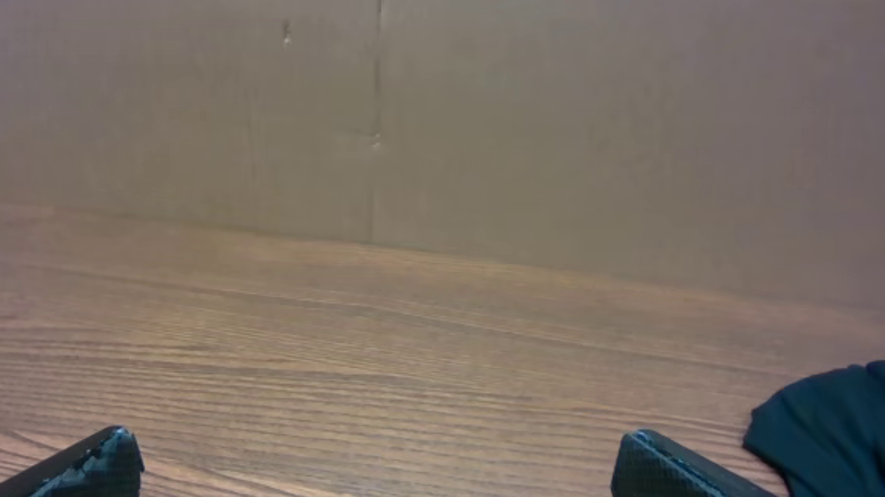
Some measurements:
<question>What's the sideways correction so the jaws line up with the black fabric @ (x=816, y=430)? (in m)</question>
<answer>0.31 metres right</answer>
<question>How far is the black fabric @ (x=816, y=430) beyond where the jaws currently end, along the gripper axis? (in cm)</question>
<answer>21 centimetres</answer>
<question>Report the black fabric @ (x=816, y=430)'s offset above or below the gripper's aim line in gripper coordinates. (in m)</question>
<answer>0.18 metres down</answer>
